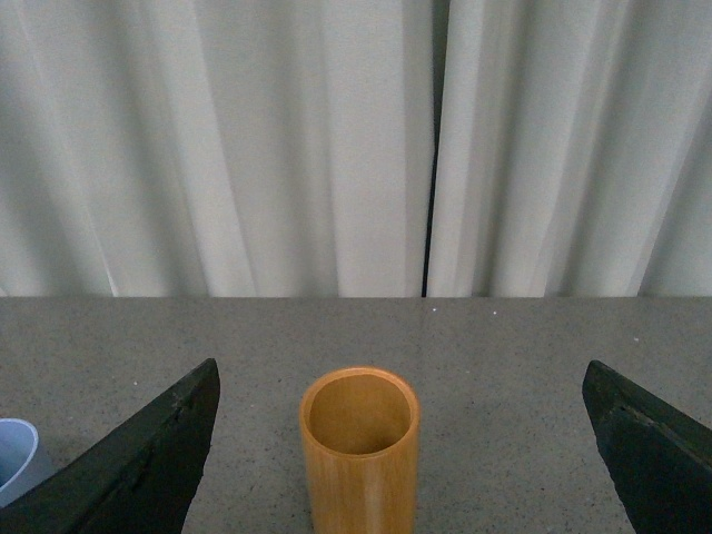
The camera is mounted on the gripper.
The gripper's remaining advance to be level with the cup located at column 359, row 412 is 16.1 cm.
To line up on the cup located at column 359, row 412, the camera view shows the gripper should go down.
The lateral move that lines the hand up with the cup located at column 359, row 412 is 0.6 cm left.
